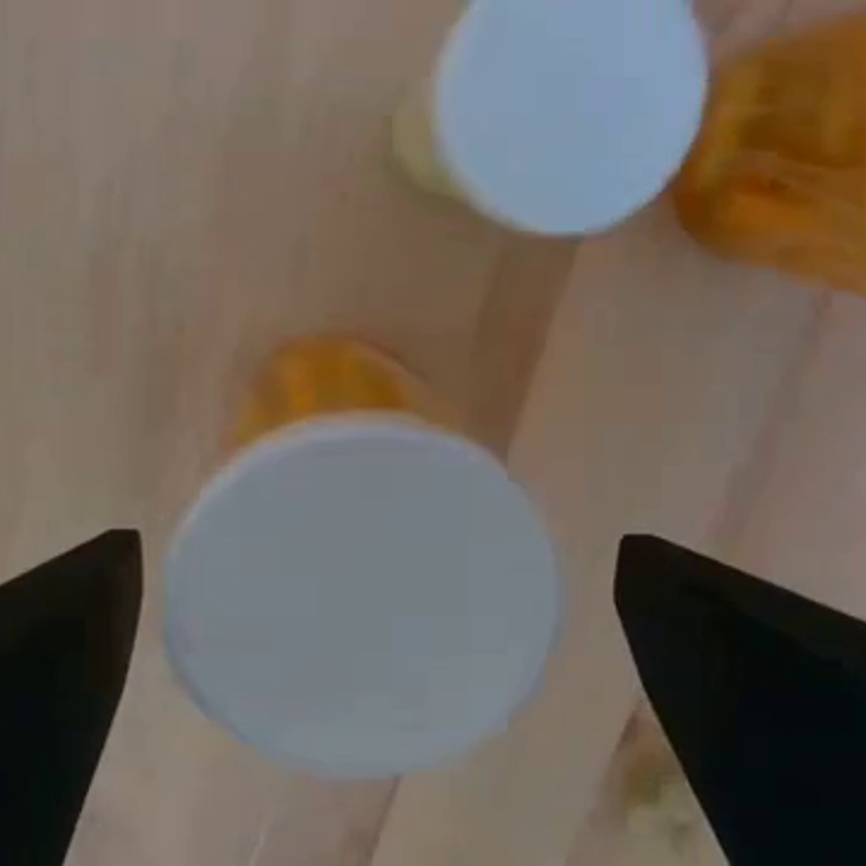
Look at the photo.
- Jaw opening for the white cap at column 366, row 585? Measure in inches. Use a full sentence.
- Side to side, the width of the white cap at column 366, row 585 is about 1.8 in.
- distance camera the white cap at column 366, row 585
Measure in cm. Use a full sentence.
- The estimated depth of the white cap at column 366, row 585 from the camera is 9.1 cm.
